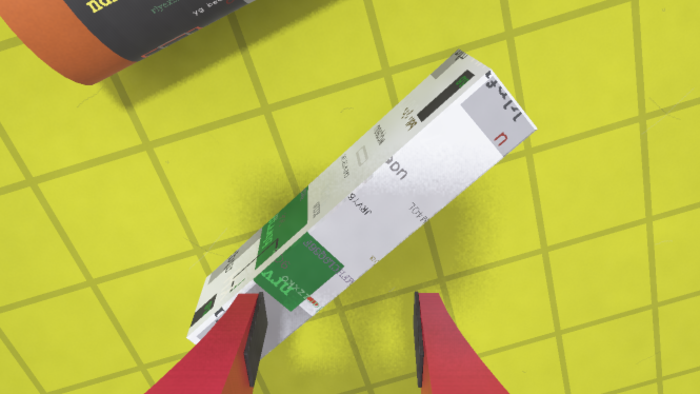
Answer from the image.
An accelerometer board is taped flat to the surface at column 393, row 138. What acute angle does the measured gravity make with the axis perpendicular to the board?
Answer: 90°.
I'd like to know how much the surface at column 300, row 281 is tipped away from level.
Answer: 0°.
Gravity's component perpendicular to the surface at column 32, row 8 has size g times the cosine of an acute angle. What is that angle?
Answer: 8°.
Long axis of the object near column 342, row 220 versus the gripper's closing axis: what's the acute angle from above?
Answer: 42°.
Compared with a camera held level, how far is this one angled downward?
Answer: 68°.
